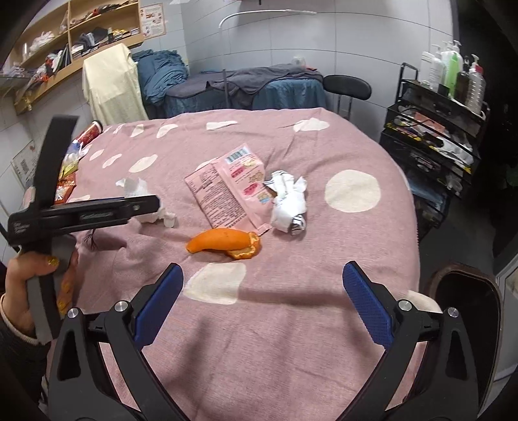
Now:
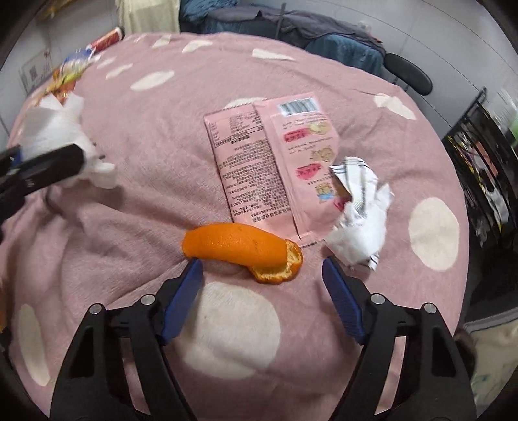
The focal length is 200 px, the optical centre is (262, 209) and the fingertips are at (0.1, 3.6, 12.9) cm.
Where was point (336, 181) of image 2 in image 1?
[268, 189]
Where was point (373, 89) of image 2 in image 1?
[294, 120]
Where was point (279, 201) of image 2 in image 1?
[238, 212]
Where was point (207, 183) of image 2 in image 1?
[195, 215]
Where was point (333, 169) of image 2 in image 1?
[265, 183]
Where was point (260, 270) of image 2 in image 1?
[235, 252]
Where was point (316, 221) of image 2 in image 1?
[265, 216]
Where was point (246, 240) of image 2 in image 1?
[220, 233]
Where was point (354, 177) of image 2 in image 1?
[278, 181]
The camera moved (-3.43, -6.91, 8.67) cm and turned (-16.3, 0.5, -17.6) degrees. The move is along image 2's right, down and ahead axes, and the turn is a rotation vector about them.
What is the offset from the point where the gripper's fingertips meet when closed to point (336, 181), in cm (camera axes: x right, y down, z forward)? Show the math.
Same point in image 1: (268, 189)
Lens distortion: too large to triangulate
Depth by eye ~ 15.1 cm
Right of the camera ~ 5.9 cm
Down from the camera ~ -2.2 cm
Offset = (right, down, depth) - fingertips = (5.9, -2.2, 15.1) - (0.1, 3.6, 12.9) = (5.8, -5.8, 2.2) cm
Would closing now pinch that exact spot? no
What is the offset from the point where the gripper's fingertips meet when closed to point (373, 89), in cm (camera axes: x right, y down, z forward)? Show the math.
Same point in image 1: (294, 120)
Lens distortion: too large to triangulate
Depth by eye ~ 20.9 cm
Right of the camera ~ 15.5 cm
Down from the camera ~ -16.7 cm
Offset = (right, down, depth) - fingertips = (15.5, -16.7, 20.9) - (0.1, 3.6, 12.9) = (15.4, -20.3, 8.0) cm
Would closing now pinch that exact spot? no
